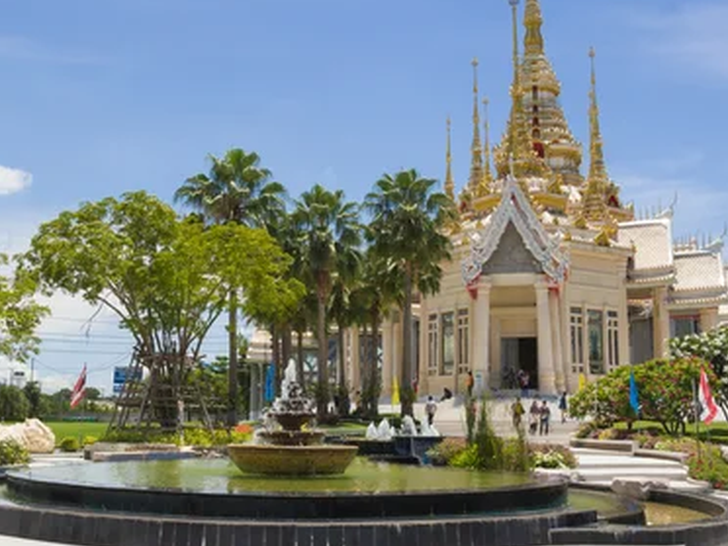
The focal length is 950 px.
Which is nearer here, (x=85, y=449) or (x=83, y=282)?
(x=85, y=449)

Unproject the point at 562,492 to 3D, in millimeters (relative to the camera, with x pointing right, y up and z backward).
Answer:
(3017, -3330, -14591)

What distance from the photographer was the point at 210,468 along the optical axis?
18.0 meters

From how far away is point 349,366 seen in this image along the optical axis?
236ft

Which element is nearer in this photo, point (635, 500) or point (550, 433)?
point (635, 500)

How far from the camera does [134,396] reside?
3660cm

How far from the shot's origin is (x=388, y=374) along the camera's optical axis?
192 ft

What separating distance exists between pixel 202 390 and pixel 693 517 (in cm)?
2511

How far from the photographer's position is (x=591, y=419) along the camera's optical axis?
36.9m

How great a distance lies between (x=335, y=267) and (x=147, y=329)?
41.7 feet

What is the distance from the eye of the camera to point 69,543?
1113 cm

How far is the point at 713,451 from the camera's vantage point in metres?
25.0

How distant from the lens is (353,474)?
1677 cm

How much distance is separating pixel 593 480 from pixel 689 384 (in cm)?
1384

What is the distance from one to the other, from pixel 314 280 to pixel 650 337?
100 ft

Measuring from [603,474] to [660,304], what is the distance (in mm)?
40358

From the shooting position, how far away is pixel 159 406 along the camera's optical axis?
37.0m

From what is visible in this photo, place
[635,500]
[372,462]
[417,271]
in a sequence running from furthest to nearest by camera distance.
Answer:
[417,271] > [372,462] > [635,500]

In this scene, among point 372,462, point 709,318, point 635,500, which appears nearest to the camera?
point 635,500

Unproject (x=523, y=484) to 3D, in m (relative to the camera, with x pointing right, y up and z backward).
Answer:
(2.37, -3.14, -14.24)

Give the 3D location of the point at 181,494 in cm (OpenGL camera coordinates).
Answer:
(-234, -282, -1210)

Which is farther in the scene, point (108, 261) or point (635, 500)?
point (108, 261)

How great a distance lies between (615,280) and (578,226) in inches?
164
